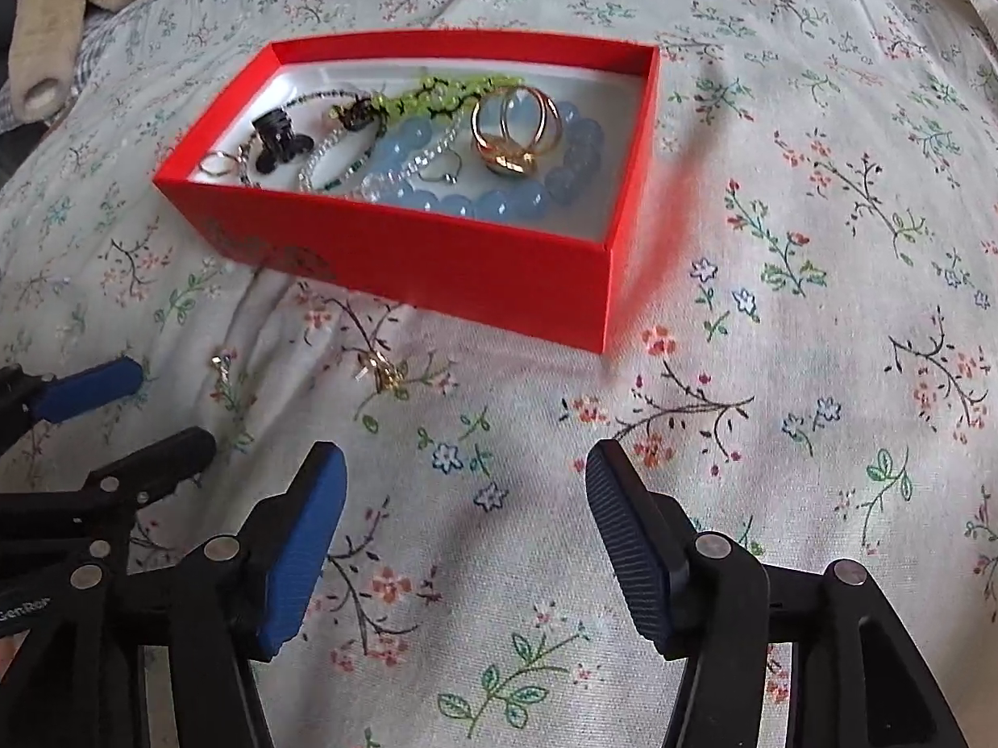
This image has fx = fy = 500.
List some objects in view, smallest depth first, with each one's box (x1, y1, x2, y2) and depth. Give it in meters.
1. red box: [154, 29, 660, 352]; 0.129 m
2. blue bead bracelet: [368, 99, 605, 222]; 0.138 m
3. gold ring: [471, 85, 563, 177]; 0.144 m
4. black hair clip: [252, 108, 314, 175]; 0.174 m

